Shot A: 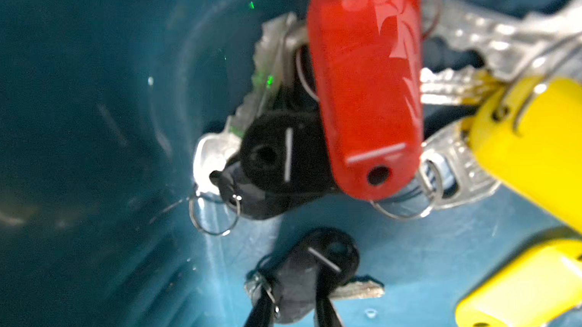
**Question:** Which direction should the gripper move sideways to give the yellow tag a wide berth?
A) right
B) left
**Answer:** B

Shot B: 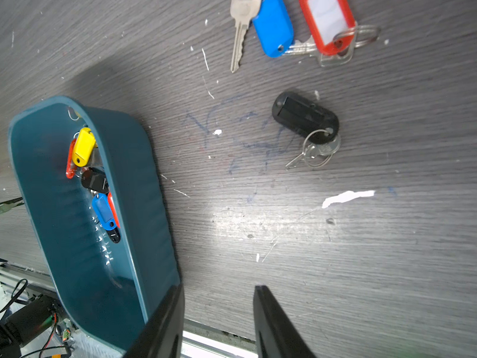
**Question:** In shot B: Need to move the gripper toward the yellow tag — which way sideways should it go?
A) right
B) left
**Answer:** B

